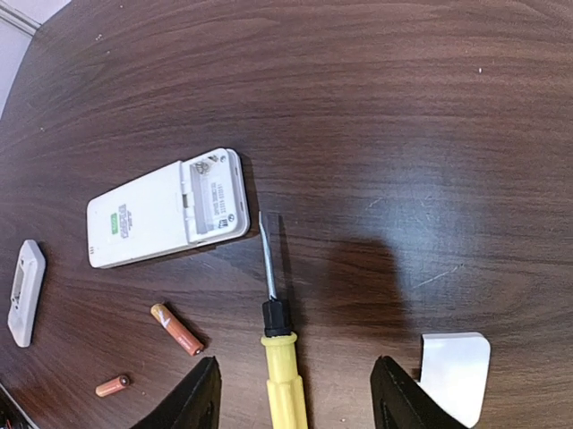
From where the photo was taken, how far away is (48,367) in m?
0.235

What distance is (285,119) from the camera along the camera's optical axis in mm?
181

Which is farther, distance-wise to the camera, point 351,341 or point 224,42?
point 224,42

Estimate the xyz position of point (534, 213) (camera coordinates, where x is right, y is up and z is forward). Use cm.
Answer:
(13.1, 0.0, 12.7)

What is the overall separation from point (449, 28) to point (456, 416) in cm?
23.0

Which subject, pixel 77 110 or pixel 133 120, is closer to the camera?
pixel 133 120

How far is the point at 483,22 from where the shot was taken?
0.147 meters

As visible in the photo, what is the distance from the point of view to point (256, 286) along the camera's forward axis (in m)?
0.171

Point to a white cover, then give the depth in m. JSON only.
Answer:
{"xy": [456, 362], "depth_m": 0.122}

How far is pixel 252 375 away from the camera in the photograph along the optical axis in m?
0.164

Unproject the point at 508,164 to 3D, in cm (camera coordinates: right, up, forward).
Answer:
(11.9, 2.7, 13.5)

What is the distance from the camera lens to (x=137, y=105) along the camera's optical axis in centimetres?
22.9

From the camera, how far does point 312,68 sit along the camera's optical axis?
18.0 cm

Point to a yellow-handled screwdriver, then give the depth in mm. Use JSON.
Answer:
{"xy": [282, 366], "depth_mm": 148}

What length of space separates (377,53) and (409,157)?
73mm

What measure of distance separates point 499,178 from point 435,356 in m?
0.098

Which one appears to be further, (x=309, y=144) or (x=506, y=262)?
(x=309, y=144)

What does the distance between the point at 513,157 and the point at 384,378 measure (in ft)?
0.446

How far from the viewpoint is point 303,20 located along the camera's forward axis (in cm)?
18.9
